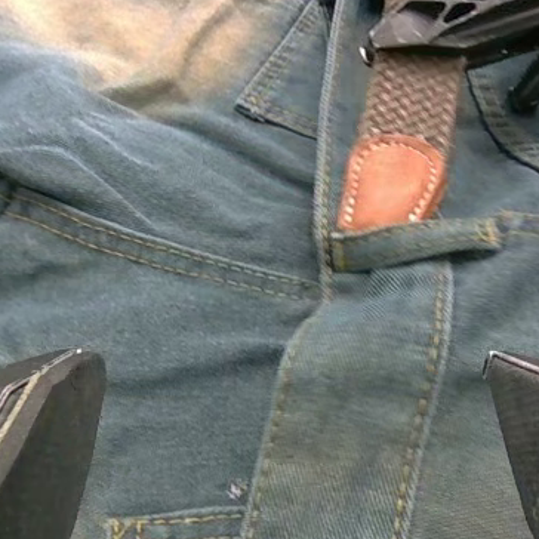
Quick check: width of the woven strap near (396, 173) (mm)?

31 mm.

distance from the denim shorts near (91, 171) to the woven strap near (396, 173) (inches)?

4.2 in.

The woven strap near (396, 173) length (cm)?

6.3 cm.

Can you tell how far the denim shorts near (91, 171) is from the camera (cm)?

20.7 cm.

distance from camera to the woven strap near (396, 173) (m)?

0.200 m.

